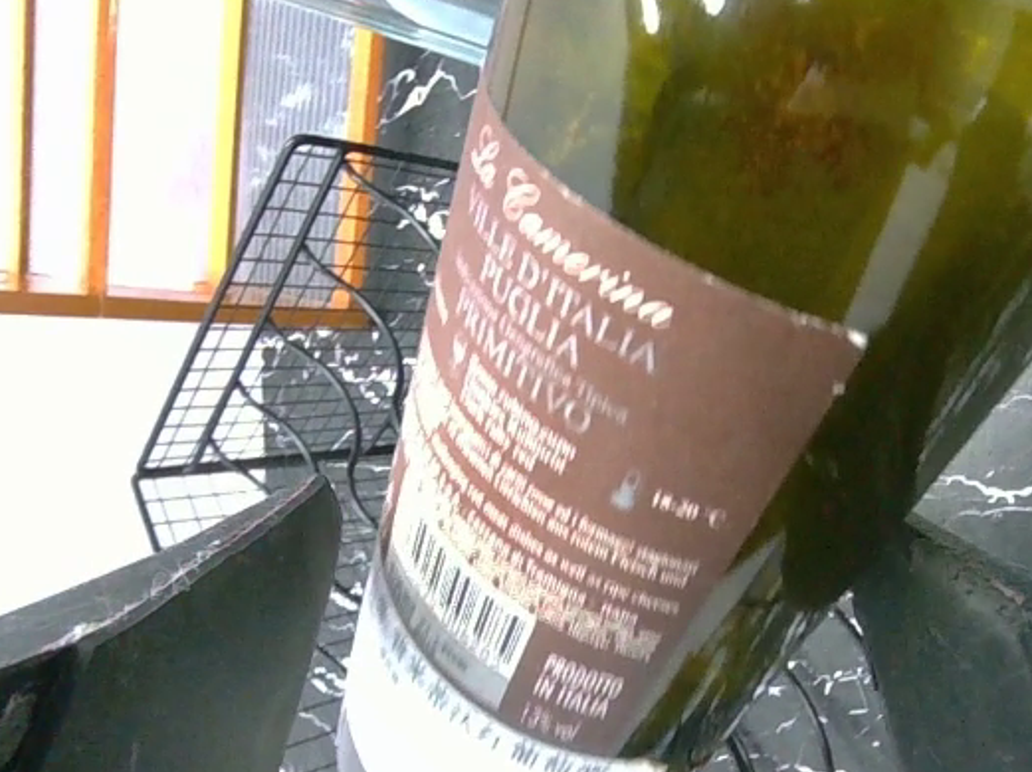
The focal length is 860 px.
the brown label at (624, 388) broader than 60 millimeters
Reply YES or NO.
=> NO
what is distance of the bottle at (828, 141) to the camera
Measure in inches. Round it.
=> 3 inches, roughly.
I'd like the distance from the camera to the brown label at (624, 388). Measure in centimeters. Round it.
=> 8 centimeters, roughly.
